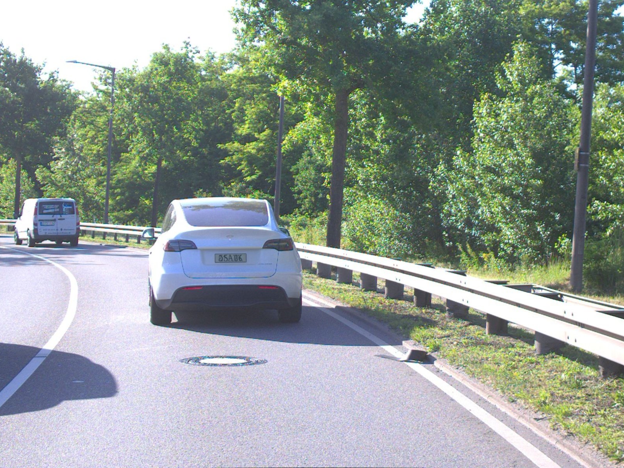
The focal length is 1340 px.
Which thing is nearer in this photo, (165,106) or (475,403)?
(475,403)

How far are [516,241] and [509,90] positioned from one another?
515 cm

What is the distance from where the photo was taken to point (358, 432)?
29.2ft

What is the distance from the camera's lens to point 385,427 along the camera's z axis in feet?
30.0

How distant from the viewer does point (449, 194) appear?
131 feet

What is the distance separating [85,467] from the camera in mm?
7844

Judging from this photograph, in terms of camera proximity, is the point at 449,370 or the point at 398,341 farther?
the point at 398,341

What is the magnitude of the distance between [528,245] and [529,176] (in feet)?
8.06

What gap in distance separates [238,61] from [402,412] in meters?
70.6

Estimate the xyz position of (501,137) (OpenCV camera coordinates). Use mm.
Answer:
(4883, -2463, 34358)

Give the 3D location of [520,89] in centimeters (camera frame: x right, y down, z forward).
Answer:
(514, -354, 3289)

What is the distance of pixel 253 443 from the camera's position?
8.50m

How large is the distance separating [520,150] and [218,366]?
2178cm

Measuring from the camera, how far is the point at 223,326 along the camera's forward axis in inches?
657

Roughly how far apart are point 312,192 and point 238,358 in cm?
6540

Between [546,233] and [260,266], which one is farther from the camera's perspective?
[546,233]

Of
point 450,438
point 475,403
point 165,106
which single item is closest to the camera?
point 450,438

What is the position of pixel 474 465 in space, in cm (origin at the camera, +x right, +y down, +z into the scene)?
(95, 134, 780)

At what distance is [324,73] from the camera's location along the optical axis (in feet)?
84.9

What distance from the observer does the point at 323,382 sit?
455 inches

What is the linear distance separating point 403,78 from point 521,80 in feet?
24.4

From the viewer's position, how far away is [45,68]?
72.8 m

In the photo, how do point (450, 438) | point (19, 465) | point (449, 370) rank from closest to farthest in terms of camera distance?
point (19, 465) → point (450, 438) → point (449, 370)
